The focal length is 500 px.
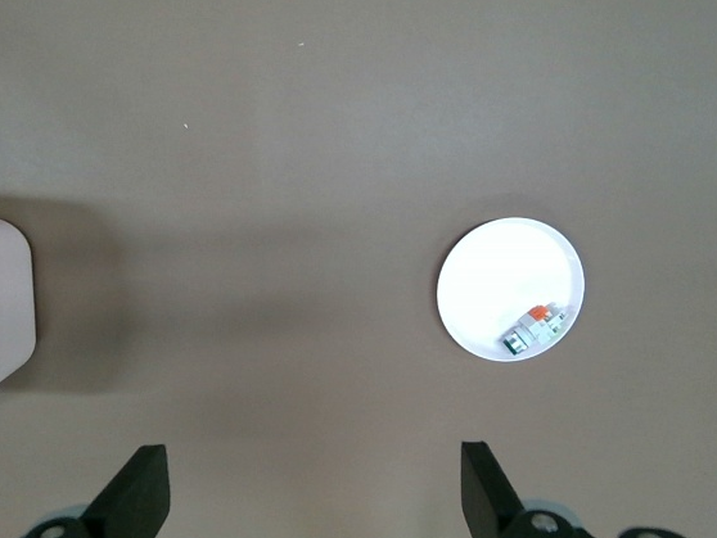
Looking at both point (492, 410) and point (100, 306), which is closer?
point (100, 306)

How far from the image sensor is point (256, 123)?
1.944 feet

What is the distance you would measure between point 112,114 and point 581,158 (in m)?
0.571

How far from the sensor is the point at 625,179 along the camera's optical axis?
0.623 meters

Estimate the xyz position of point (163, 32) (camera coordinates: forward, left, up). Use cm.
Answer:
(56.9, 22.6, 27.5)

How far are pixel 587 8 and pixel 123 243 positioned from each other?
0.624 meters

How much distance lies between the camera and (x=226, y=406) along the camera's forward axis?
2.162 feet

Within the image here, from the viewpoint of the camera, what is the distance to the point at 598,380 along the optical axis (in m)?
0.672

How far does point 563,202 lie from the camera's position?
62.5 cm

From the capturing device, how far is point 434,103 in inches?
23.47

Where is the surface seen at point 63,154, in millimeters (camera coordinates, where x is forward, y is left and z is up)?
(590, 357, 139)

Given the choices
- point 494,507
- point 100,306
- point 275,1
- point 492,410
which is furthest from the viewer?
point 492,410

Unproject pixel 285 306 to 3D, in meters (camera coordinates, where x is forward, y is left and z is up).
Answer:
(0.636, 0.093, -0.048)

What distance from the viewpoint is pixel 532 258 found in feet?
2.074

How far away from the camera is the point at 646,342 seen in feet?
2.179

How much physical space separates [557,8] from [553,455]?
0.575m

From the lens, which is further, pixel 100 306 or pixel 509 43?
pixel 100 306

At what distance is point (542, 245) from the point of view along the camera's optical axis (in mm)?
629

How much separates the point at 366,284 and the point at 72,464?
0.475 meters

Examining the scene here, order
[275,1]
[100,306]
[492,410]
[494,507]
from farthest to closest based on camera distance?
[492,410] → [100,306] → [275,1] → [494,507]

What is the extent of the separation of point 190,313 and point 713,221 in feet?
2.223

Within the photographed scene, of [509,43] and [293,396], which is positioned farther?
[293,396]

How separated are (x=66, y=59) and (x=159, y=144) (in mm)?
142
